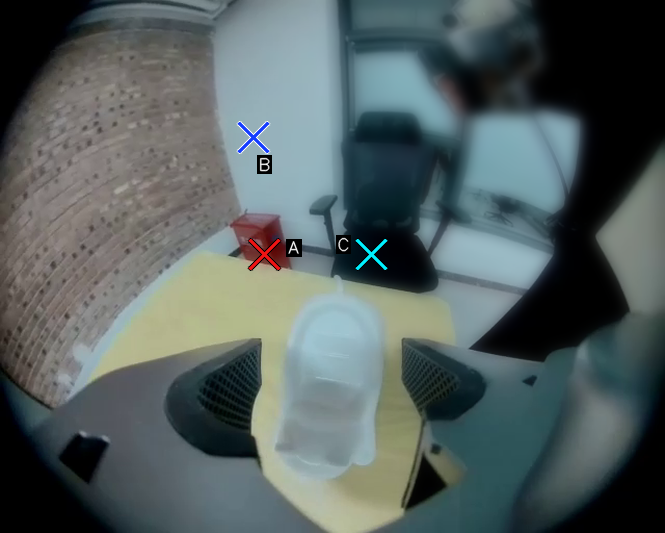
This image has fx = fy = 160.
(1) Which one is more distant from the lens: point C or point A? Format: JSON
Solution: {"estimate": "point A"}
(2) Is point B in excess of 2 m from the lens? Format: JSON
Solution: {"estimate": false}
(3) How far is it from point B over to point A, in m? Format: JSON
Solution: {"estimate_m": 0.981}
